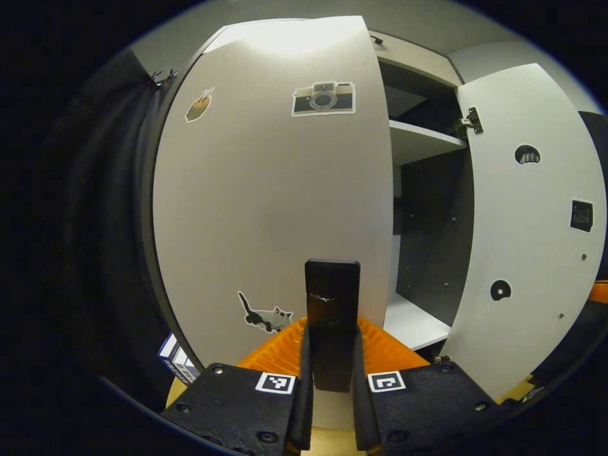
which one is more distant the white bottom board near x=411, y=324 or the white shelf near x=423, y=139
The white bottom board lies farther out.
Could you estimate how far pixel x=398, y=354 is from the camera in inches?
I'd say 2.9 in.
How far does pixel x=406, y=228 lie from the point of view of this shot in inches?
That's 19.3 in.
